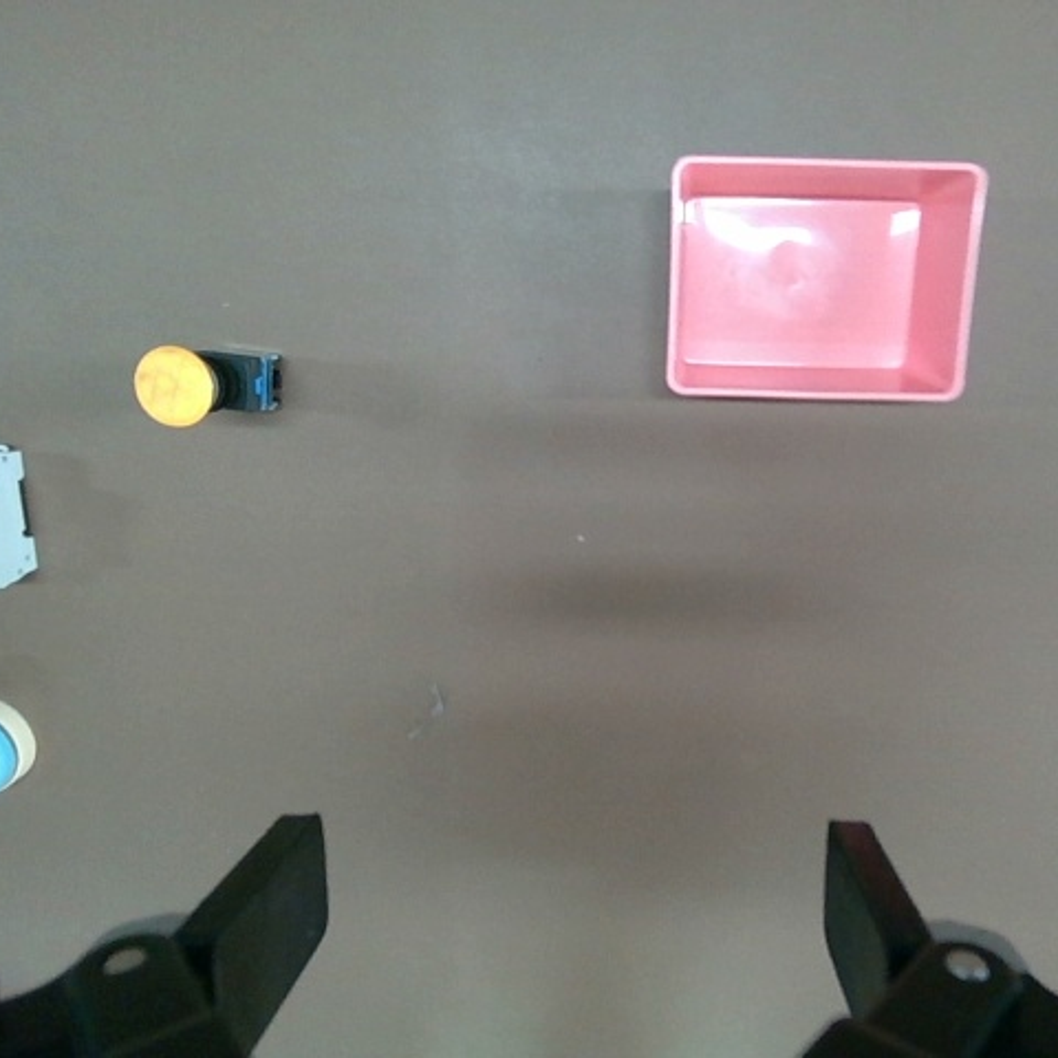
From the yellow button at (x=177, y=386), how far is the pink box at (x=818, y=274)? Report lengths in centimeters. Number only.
33.5
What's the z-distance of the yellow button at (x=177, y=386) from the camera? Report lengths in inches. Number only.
16.1
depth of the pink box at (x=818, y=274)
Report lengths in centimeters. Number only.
46.9
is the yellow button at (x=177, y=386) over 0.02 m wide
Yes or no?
Yes
